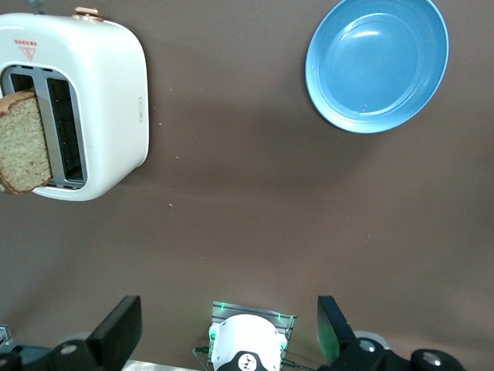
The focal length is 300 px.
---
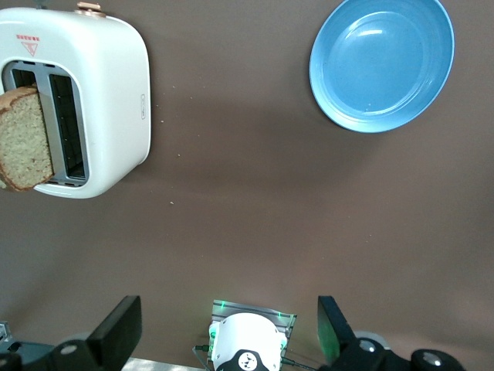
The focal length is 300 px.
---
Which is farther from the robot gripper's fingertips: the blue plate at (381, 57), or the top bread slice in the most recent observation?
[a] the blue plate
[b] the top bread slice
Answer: a
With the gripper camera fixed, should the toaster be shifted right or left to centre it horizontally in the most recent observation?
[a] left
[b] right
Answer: b
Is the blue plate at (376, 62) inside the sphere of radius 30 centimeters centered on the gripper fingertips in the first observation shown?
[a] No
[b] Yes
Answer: a
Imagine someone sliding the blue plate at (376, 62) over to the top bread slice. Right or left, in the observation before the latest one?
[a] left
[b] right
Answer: a
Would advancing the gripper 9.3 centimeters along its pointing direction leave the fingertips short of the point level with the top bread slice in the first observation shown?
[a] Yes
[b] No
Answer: a
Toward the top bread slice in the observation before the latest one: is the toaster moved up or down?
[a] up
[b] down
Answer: b
